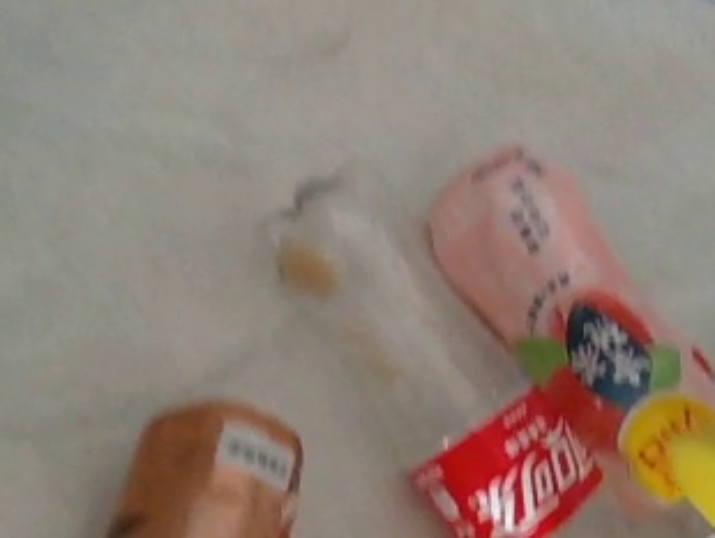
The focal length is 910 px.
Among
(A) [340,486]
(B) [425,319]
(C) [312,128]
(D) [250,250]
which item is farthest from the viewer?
(C) [312,128]

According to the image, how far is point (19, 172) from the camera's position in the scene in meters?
0.360

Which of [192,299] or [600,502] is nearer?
[192,299]

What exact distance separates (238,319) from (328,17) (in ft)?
0.652

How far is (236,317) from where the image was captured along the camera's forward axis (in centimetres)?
37.3

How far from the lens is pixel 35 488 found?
0.301 metres

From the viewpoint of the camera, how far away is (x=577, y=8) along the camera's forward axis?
0.609 m

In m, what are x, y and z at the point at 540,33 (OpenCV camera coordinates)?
(0.111, -0.144, 0.575)

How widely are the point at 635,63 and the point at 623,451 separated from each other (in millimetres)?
318

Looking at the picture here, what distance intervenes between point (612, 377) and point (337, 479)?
0.121 meters

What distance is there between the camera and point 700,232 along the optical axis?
55.1 centimetres

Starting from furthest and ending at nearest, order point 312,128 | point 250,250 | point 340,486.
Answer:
point 312,128, point 250,250, point 340,486

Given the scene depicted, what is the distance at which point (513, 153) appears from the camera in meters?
0.417

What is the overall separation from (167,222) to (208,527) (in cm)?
15.7

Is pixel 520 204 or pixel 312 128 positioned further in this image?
pixel 312 128

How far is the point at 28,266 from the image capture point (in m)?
0.341

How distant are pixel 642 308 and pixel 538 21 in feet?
0.807

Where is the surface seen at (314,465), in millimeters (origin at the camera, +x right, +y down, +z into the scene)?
(-17, 78, 357)

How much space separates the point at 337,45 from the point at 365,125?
5.2cm

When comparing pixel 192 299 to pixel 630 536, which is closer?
pixel 192 299

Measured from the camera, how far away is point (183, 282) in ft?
1.213

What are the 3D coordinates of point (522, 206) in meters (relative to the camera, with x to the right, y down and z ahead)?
(0.071, -0.027, 0.405)

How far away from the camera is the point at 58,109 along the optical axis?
0.383 meters
